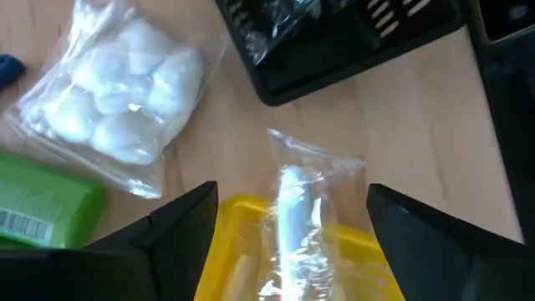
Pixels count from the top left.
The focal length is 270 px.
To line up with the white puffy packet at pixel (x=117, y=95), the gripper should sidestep left.
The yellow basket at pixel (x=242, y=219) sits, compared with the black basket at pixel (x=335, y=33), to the left in the photo.
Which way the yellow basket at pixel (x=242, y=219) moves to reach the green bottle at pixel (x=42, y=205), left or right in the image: left.
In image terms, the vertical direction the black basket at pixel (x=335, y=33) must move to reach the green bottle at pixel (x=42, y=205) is down.
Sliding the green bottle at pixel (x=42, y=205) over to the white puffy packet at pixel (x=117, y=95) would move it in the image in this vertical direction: up.
